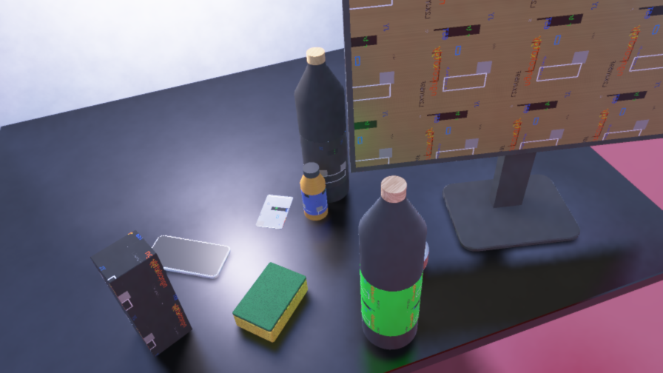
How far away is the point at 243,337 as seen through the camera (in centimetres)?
82.5

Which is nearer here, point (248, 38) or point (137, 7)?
point (137, 7)

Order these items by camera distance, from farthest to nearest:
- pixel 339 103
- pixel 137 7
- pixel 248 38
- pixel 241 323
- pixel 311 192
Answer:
pixel 248 38 > pixel 137 7 > pixel 311 192 > pixel 339 103 > pixel 241 323

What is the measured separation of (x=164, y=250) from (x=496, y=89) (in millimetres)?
644

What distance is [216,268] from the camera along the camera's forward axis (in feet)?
3.009

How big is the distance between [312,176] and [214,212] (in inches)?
9.23

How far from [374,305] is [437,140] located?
28.8cm

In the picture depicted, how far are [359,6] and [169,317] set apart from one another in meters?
0.532

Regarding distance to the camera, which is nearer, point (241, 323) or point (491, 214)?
point (241, 323)

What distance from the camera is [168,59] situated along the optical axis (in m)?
1.320

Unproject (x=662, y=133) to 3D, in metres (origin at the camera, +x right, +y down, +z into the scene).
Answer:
(0.561, -0.090, 0.872)

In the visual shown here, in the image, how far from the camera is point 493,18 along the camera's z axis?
69.6cm

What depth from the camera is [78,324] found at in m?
0.861

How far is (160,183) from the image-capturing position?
1.102m

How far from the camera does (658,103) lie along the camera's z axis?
0.825 meters

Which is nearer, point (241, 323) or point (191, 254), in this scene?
point (241, 323)

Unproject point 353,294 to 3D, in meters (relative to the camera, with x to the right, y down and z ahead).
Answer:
(0.037, 0.182, 0.870)

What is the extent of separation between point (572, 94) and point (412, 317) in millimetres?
423

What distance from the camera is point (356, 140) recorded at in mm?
818

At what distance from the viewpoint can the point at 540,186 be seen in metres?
1.011

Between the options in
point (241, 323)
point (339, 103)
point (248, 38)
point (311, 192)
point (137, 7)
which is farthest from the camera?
point (248, 38)

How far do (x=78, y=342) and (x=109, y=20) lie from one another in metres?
0.754

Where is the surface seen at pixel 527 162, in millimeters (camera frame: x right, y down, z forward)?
(343, -42, 902)
